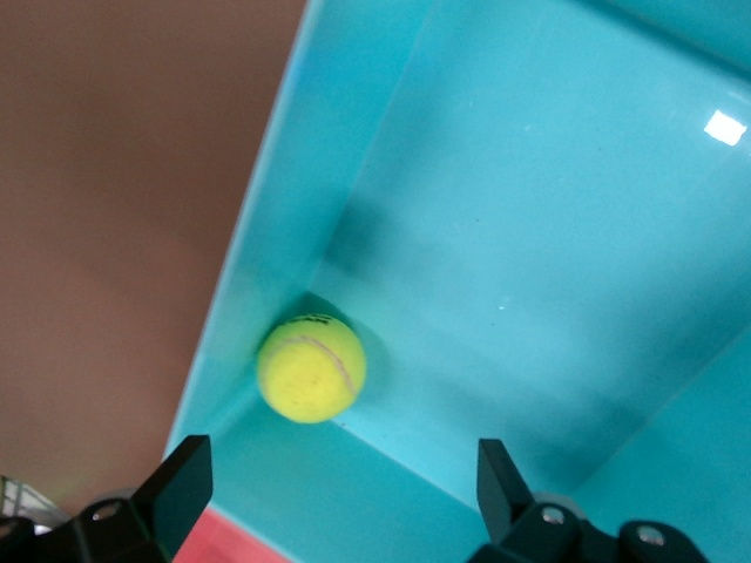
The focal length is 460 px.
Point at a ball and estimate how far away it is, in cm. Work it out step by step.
Location: (311, 370)
Opposite edges: (261, 390), (362, 346)
Apparent size = √((362 − 261)² + (390 − 346)²) = 110 px
Real size ≈ 6.6 cm
Distance from the camera = focal length × real size ÷ apparent size = 460 × 6.6 ÷ 110 = 27.6 cm
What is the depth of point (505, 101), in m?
0.23
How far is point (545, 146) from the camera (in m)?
0.23
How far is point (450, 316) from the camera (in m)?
0.28
